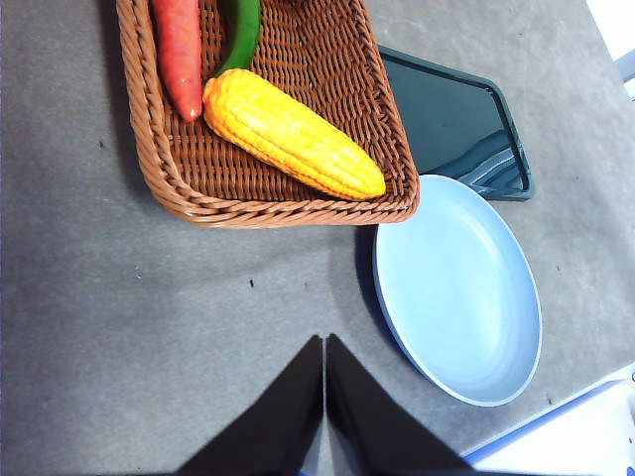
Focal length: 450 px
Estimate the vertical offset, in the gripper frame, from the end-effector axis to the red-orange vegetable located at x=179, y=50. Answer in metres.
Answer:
Shift 0.083 metres up.
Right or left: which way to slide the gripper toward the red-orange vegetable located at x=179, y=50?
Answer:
Pretty sure it's left.
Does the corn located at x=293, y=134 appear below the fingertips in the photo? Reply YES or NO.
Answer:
NO.
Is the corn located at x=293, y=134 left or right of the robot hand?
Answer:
Left, judging by the image.
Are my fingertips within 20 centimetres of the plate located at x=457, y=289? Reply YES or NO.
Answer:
NO
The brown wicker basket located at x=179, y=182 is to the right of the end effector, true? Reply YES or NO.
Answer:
NO
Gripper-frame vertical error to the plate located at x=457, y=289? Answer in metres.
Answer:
The gripper should go 0.117 metres down.
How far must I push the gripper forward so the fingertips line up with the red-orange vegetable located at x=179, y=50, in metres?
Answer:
0.206 metres ahead.
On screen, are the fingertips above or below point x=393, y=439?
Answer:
In the picture, the fingertips are above point x=393, y=439.
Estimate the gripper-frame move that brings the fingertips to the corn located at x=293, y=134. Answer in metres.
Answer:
It's 0.022 metres left, 0.032 metres up and 0.193 metres forward in the gripper's frame.
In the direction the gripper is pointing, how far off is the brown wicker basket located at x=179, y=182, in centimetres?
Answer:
Roughly 12.3 centimetres ahead of the tips.
